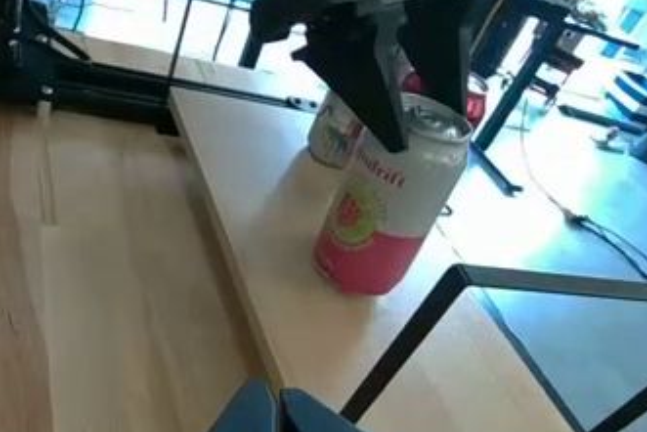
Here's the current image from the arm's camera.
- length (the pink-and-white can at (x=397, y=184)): 13.2 centimeters
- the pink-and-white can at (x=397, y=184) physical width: 6.5 centimeters
